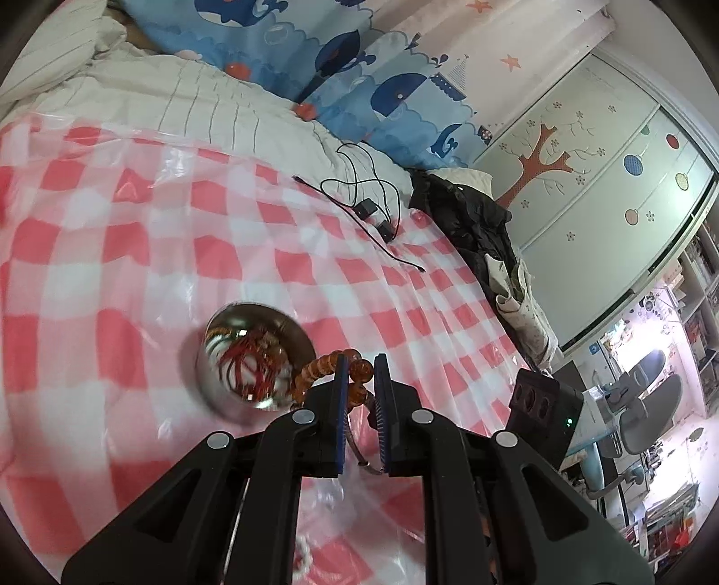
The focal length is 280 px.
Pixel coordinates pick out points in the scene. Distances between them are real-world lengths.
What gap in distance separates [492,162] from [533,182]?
0.298 metres

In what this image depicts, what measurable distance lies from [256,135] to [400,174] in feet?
1.989

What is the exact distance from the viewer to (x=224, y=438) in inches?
2.60

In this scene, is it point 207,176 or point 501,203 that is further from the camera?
point 501,203

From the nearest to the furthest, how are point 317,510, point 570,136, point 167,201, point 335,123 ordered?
point 317,510 → point 167,201 → point 335,123 → point 570,136

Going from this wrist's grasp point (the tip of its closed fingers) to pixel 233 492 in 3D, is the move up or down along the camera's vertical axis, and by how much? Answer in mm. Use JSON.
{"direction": "down", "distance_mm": 20}

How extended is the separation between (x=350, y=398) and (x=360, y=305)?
0.867 ft

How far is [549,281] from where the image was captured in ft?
4.082

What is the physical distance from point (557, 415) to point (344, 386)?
154mm

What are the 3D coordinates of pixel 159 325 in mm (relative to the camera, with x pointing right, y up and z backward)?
(-167, -27, -188)

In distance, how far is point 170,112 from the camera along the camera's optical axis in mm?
365

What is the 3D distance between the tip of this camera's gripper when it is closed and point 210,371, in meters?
0.109

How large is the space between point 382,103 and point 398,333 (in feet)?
2.533

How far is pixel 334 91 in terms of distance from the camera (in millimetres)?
674

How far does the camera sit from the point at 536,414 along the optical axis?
0.166 m

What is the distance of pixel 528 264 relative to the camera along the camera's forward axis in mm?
1320

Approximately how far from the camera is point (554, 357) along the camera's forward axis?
118.8 cm

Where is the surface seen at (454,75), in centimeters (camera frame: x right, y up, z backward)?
(39.2, 88.0, -81.2)

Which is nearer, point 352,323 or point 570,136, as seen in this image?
point 352,323

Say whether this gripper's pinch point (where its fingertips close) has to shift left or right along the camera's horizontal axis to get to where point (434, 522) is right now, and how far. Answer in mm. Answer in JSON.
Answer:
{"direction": "right", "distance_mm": 16}

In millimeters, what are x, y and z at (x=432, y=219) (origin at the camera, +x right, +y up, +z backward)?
(227, 224, -801)

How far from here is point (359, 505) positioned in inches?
7.83

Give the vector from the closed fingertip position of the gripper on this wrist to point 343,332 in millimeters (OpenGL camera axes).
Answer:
(-16, -12, -198)

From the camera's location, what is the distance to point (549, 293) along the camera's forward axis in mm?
1244

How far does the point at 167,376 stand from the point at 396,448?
19.3cm

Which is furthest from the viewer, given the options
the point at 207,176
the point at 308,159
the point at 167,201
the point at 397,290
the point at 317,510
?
the point at 308,159
